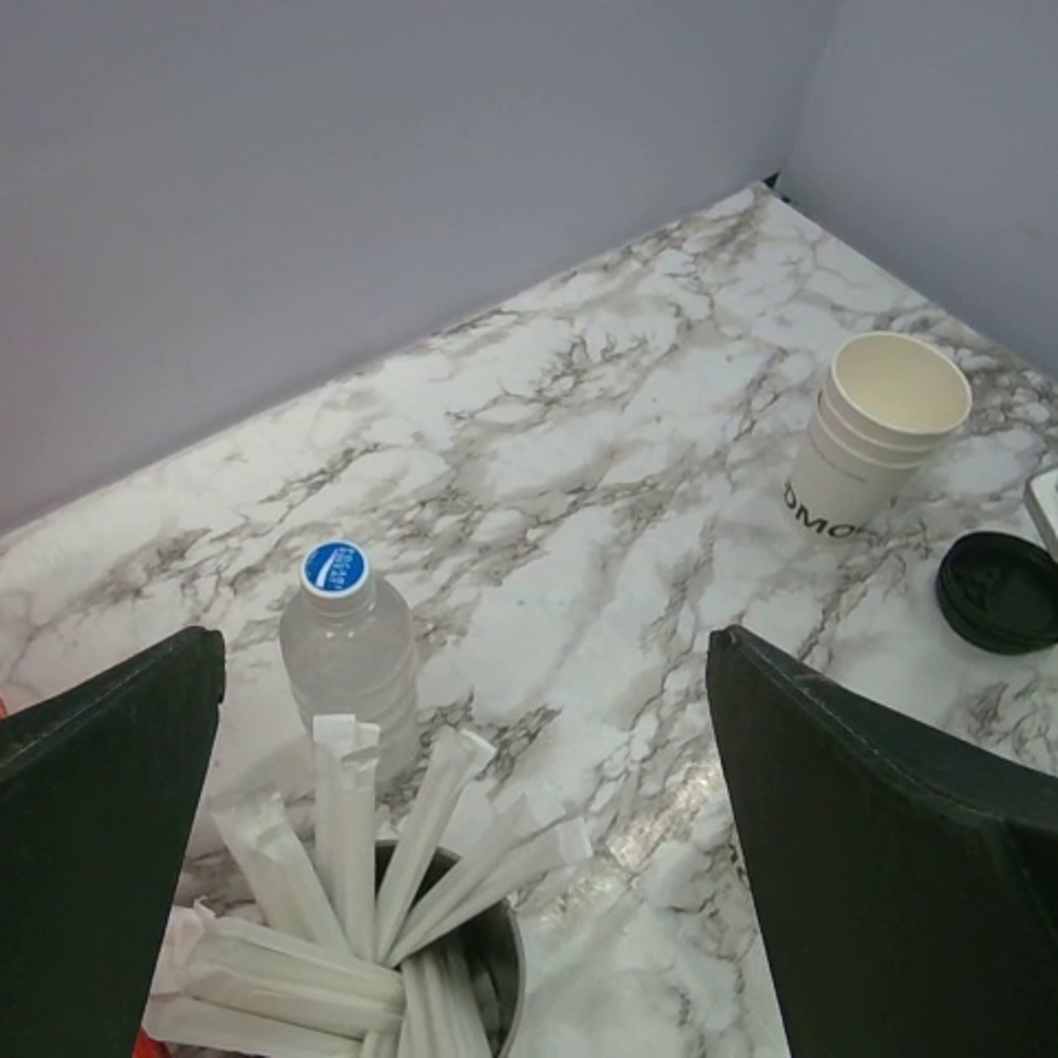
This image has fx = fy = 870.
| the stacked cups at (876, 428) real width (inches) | 3.2 |
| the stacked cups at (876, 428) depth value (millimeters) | 526 |
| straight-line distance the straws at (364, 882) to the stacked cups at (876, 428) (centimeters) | 39.5 |
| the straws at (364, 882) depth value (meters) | 0.342 |
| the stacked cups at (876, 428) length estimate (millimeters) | 142 |
